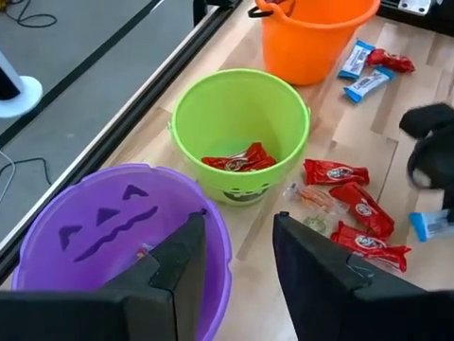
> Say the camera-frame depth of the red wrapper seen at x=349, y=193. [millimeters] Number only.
392
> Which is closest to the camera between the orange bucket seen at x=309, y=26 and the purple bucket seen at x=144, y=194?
purple bucket
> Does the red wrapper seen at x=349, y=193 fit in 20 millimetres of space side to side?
Nope
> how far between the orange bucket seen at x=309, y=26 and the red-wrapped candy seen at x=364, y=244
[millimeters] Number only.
272
